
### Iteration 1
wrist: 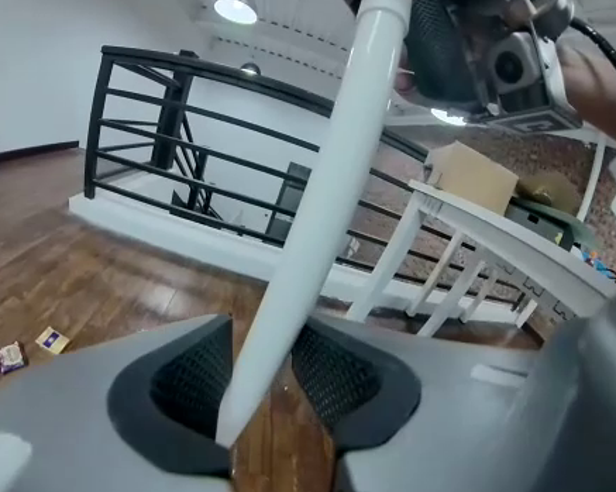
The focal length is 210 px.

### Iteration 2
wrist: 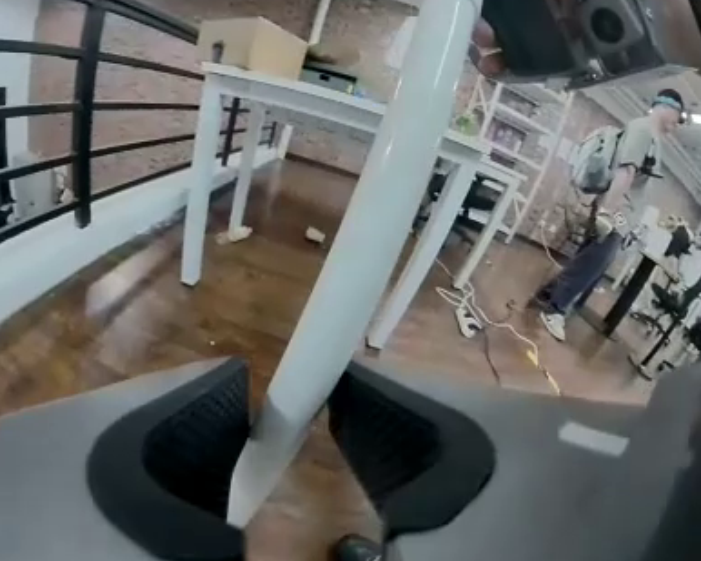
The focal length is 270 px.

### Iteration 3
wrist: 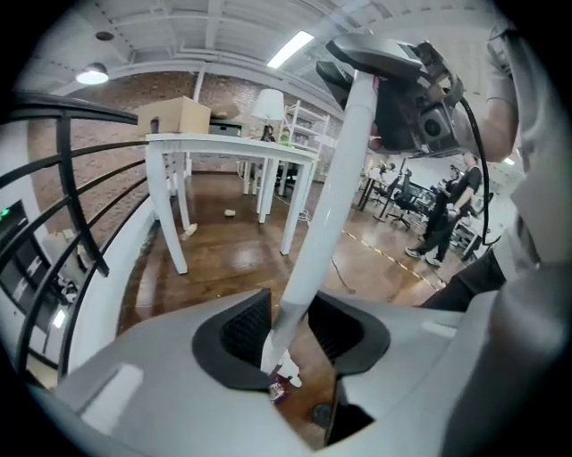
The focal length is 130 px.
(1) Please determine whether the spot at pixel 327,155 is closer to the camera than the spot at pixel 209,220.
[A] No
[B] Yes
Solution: [A] No
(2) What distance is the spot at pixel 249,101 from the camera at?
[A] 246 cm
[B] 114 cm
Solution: [A] 246 cm
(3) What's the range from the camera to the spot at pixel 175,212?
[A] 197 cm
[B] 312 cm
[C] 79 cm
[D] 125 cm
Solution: [D] 125 cm
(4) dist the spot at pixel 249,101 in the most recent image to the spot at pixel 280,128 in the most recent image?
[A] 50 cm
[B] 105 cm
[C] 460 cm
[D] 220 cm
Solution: [B] 105 cm
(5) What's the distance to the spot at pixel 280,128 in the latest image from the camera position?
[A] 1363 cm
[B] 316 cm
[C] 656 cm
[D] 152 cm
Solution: [B] 316 cm
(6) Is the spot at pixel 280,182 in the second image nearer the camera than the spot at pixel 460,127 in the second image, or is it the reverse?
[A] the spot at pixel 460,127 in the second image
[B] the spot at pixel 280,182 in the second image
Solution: [A] the spot at pixel 460,127 in the second image
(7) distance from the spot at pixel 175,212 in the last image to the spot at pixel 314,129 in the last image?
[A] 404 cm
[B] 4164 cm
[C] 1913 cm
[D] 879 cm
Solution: [A] 404 cm
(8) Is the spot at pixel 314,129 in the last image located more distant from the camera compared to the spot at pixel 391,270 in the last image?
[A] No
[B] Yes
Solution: [B] Yes
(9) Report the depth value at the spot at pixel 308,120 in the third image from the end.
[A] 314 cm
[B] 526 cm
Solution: [B] 526 cm
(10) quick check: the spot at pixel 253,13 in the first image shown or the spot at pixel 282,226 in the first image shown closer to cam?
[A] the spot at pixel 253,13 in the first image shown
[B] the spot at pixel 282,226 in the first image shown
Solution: [A] the spot at pixel 253,13 in the first image shown
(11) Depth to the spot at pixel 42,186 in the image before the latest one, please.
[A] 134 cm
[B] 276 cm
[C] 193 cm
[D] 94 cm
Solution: [B] 276 cm
